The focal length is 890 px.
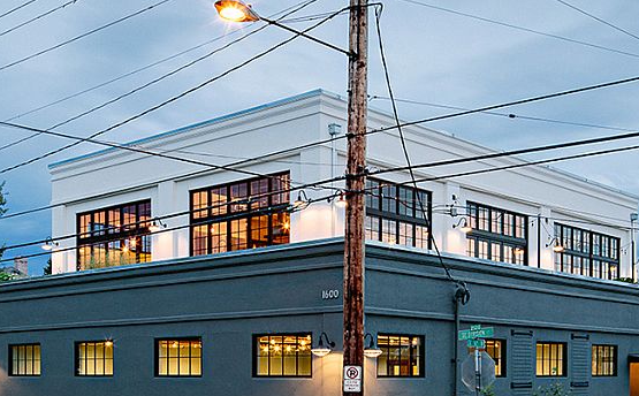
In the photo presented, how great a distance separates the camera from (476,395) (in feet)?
66.7

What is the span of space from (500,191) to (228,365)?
15553mm

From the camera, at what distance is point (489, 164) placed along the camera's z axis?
31.7 meters

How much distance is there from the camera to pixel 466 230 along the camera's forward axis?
99.7ft

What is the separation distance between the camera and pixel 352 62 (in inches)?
610

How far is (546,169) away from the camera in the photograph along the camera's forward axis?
34.9m

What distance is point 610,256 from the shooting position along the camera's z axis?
130 ft

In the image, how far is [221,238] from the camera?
28180mm

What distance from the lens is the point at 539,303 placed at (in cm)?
2297

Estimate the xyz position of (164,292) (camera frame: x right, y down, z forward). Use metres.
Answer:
(-3.79, 2.31, 21.52)

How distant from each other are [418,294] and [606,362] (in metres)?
9.04

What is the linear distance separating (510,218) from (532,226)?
1.44 m

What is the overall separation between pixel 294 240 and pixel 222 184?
361 centimetres

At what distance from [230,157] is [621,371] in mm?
13270

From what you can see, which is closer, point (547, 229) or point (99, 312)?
point (99, 312)

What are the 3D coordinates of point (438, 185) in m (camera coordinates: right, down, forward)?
(3.88, -0.38, 29.81)

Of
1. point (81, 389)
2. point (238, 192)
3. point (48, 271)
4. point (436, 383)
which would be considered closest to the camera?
point (436, 383)

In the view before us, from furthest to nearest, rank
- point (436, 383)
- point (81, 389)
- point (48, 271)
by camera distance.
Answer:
1. point (48, 271)
2. point (81, 389)
3. point (436, 383)

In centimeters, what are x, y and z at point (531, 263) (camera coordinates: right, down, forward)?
(796, 247, 3426)

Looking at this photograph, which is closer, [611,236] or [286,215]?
[286,215]

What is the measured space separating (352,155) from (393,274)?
14.2 feet

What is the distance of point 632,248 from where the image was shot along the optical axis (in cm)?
4011
